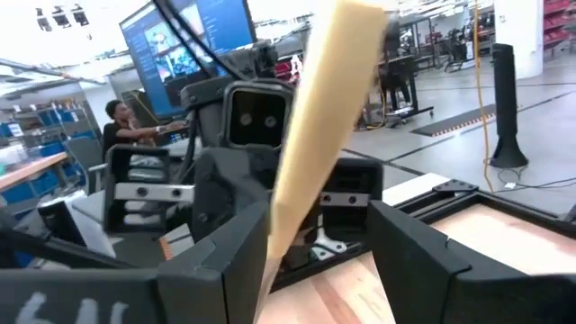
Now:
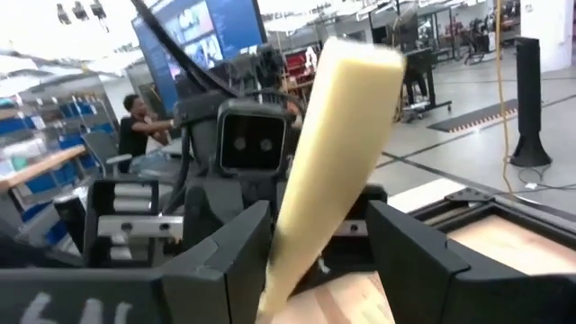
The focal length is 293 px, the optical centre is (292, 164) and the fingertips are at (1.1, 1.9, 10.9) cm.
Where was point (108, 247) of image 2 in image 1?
[123, 214]
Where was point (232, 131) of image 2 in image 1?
[239, 108]
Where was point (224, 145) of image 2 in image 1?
[231, 120]
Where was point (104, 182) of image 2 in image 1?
[122, 149]
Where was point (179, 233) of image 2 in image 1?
[190, 198]
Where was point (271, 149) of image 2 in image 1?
[274, 126]
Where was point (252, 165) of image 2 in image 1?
[257, 141]
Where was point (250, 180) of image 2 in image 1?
[256, 152]
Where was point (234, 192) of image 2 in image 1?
[242, 160]
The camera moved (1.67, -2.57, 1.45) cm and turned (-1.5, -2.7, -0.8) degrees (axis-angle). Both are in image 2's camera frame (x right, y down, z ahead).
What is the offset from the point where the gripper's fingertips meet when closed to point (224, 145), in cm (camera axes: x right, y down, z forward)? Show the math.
Match in image 1: (231, 120)
Lens distortion: small
Corrected for the turn = (231, 120) rotated by (1.5, 2.7, 0.8) degrees = (246, 112)
Parallax in y = 112 - 145 = -33 px
Pixels from centre = 112 - 164 = -52 px
Depth = (focal length * move down - pixels from centre * move ahead) / parallax = (293 * (-2.57) - (-52) * 1.45) / (-33) = (-753.01 - (-75.4)) / (-33) = -677.61 / (-33) = 20.5 cm
Right of the camera = (x - centre x) * depth / focal length = (224 - 292) * 20.5 / 293 = -4.8 cm
Down from the camera = (y - centre y) * depth / focal length = (145 - 164) * 20.5 / 293 = -1.3 cm
Offset = (right, down, depth) - fingertips = (-4.8, -1.3, 20.5) - (1.1, 1.9, 10.9) = (-5.9, -3.2, 9.6) cm
Between the fingers? no
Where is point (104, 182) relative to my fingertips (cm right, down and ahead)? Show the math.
Match in image 1: (122, 149)
Lens distortion: small
Corrected for the turn = (122, 149) rotated by (1.5, 2.7, 0.8) degrees = (140, 140)
Parallax in y = 140 - 182 = -42 px
Pixels from centre = 140 - 164 = -24 px
Depth = (focal length * move down - pixels from centre * move ahead) / parallax = (293 * (-2.57) - (-24) * 1.45) / (-42) = (-753.01 - (-34.8)) / (-42) = -718.21 / (-42) = 17.1 cm
Right of the camera = (x - centre x) * depth / focal length = (104 - 292) * 17.1 / 293 = -11.0 cm
Down from the camera = (y - centre y) * depth / focal length = (182 - 164) * 17.1 / 293 = 1.1 cm
Offset = (right, down, depth) - fingertips = (-11.0, 1.1, 17.1) - (1.1, 1.9, 10.9) = (-12.1, -0.8, 6.2) cm
Between the fingers? no
